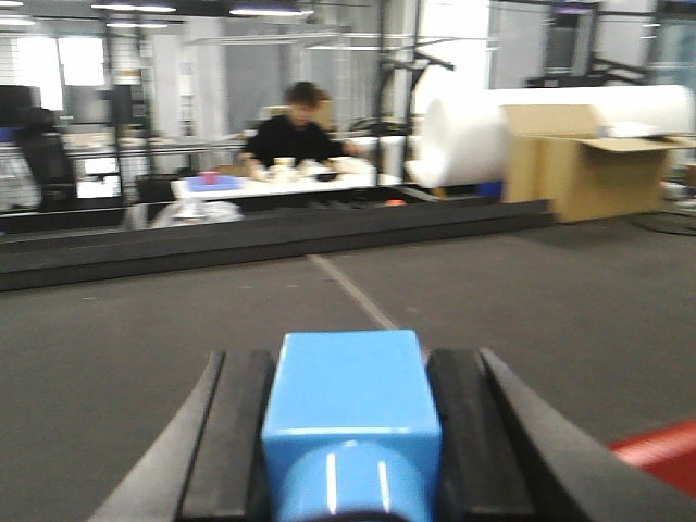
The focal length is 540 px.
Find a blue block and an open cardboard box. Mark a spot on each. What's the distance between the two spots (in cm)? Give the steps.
Blue block: pixel (350, 402), depth ≈ 9.0 cm
Open cardboard box: pixel (587, 163), depth ≈ 147.5 cm
Gap in the image plane ≈ 69.7 cm
Depth gap = 147.5 - 9.0 = 138.5 cm
Distance = √(gap in the image plane² + depth gap²) = √(69.7² + 138.5²) = 155.0 cm
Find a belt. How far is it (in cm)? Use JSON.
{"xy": [110, 327], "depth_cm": 92.6}
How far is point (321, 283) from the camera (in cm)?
112.1
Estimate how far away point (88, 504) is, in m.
0.537
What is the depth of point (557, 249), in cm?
130.5
